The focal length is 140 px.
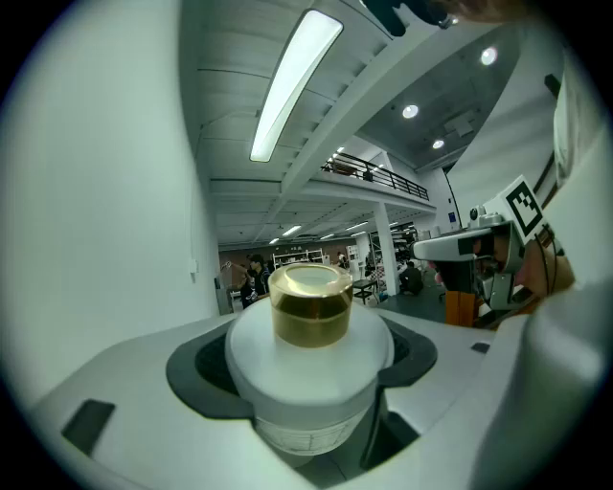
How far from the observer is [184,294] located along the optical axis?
67.9 cm

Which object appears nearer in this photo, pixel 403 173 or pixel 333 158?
pixel 333 158

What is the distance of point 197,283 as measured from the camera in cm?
99.2

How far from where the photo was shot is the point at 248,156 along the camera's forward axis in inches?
58.08

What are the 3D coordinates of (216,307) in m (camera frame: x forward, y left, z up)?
(1.552, 1.132, -0.807)

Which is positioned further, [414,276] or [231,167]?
[414,276]

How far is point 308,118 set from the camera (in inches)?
45.08

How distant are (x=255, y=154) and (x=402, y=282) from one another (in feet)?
11.297

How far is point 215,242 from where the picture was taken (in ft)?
7.711

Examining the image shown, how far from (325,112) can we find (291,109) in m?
0.584

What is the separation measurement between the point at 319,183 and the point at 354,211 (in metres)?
2.322

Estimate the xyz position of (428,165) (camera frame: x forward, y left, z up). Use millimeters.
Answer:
(4582, -5116, 3322)

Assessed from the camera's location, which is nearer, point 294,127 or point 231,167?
point 294,127

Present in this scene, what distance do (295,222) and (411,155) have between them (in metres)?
5.744

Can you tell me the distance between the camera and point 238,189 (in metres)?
1.889

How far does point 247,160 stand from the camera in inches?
60.75

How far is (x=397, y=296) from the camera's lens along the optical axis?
2.712 m

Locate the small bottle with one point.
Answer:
[308, 355]
